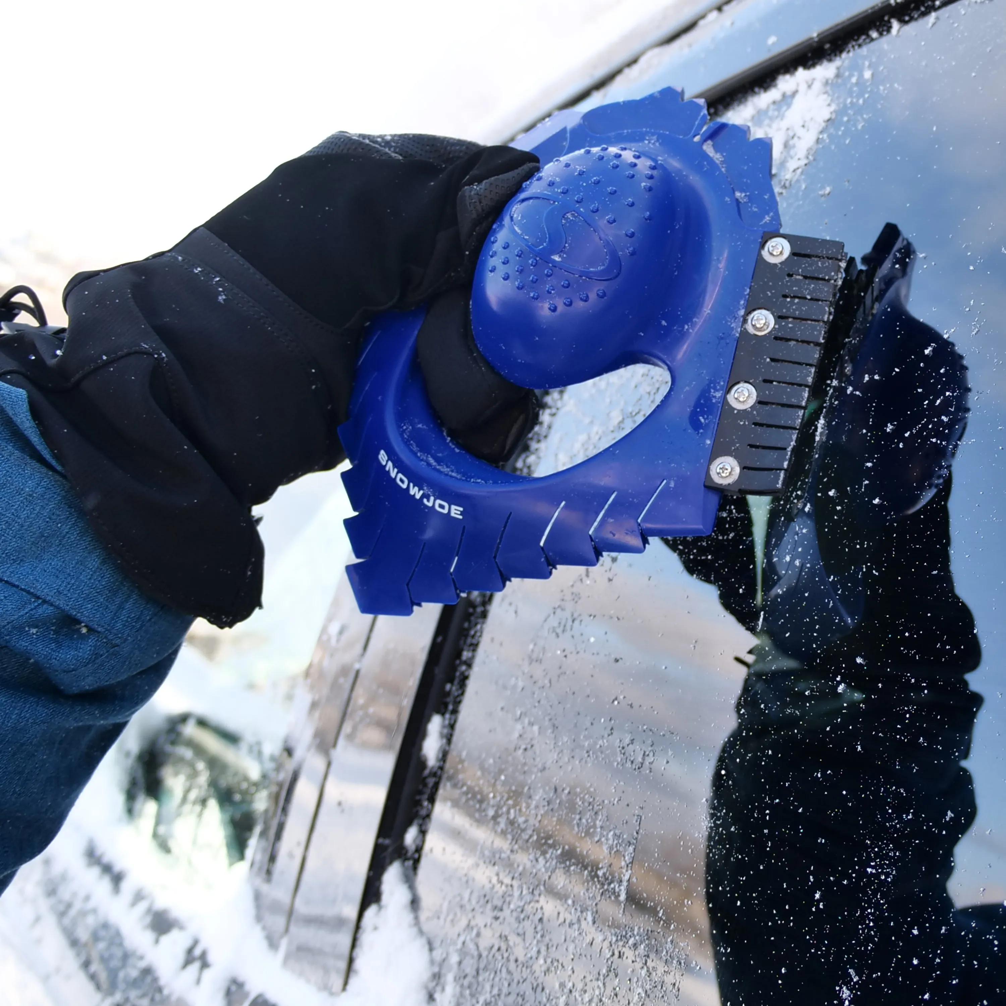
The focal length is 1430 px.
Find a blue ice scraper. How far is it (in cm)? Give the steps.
Location: (584, 314)
Endpoints: (367, 612), (770, 145)
Size in pixels = √((770 - 367)² + (612 - 145)²) = 617 px
Actual size ≈ 20.0 cm
Depth = focal length · actual size / size in pixels = 1430 · 20.0 / 617 = 46.4 cm
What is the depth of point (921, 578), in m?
0.423
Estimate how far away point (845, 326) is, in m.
0.467
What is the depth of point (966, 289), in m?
0.433
